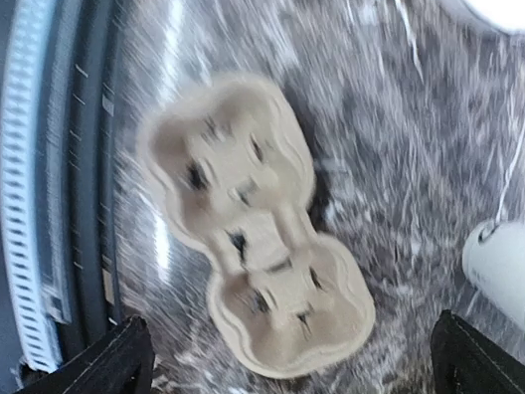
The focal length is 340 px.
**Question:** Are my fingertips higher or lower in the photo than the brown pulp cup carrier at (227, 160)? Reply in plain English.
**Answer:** In the photo, the fingertips appear lower than the brown pulp cup carrier at (227, 160).

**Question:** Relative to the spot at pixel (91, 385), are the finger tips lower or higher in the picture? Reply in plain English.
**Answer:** The finger tips are higher in the picture.

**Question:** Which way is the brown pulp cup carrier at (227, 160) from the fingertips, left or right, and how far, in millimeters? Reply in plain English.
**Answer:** Taken left-right from the claw, the brown pulp cup carrier at (227, 160) is located 49 millimeters to the left.

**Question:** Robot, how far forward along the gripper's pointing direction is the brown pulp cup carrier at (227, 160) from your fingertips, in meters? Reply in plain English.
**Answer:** Counting only the direction the gripper points, the brown pulp cup carrier at (227, 160) is ahead of the jaw tips by 0.17 meters.

